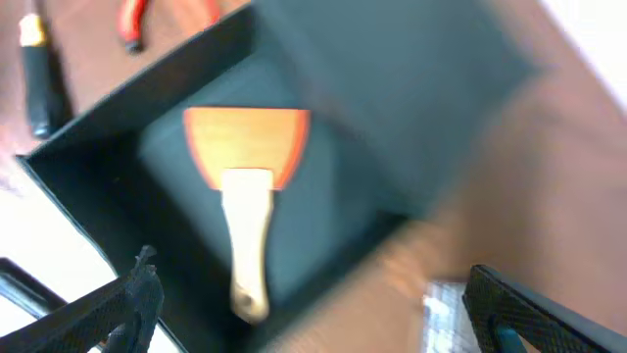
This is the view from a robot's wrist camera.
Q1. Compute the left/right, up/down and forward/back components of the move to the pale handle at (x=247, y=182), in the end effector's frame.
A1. left by 5.5 centimetres, down by 4.8 centimetres, forward by 17.4 centimetres

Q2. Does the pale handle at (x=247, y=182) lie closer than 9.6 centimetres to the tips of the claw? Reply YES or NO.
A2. NO

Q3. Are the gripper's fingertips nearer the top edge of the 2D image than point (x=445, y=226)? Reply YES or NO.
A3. NO

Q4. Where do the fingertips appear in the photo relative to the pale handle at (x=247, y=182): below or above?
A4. below

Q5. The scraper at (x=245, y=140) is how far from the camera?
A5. 27.6 centimetres

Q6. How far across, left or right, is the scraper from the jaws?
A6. left by 5.8 centimetres

